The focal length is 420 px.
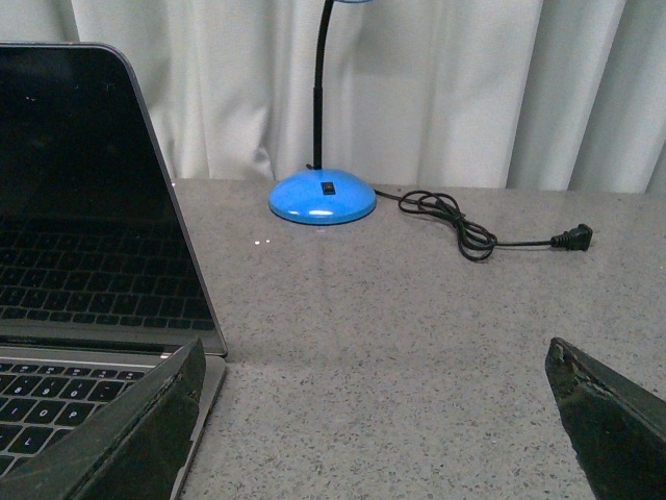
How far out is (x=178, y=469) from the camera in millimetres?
89

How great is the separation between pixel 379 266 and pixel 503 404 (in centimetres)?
18.6

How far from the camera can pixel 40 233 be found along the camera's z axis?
8.88 inches

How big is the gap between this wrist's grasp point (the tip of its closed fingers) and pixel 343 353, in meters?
0.227

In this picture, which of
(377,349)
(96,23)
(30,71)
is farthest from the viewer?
(96,23)

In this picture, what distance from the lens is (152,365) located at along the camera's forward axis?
29.8cm

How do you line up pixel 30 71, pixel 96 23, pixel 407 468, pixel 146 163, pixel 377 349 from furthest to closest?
pixel 96 23 → pixel 377 349 → pixel 407 468 → pixel 146 163 → pixel 30 71

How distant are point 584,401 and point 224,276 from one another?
36.5 centimetres

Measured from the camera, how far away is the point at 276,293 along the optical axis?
38.9 cm

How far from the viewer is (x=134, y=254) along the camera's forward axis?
23.8 cm

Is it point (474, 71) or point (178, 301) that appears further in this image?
point (474, 71)

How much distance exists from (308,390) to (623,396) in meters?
0.234

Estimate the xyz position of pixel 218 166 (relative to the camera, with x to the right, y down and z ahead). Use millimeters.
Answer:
(-174, -134, 624)

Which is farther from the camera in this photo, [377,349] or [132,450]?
[377,349]

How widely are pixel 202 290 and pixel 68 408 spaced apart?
0.121 m

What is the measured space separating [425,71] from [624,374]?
0.423 m

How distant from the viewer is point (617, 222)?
518 mm

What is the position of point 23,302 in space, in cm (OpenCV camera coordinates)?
(-21.0, 3.2, 27.8)

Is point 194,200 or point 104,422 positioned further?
point 194,200

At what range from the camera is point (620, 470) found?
7.6 cm

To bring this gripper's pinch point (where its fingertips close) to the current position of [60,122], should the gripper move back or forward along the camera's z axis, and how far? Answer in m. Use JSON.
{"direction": "forward", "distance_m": 0.076}

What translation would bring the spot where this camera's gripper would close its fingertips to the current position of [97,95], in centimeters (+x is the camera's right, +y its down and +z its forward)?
(-10.4, -8.8, 6.7)

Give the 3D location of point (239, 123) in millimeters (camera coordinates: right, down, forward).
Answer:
(-132, -185, 582)

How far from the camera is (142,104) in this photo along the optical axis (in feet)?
0.561

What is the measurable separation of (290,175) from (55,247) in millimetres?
428

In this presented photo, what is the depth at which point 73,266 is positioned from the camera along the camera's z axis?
0.248m

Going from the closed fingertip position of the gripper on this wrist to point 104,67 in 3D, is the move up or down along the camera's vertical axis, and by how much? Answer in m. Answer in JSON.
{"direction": "up", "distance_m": 0.095}
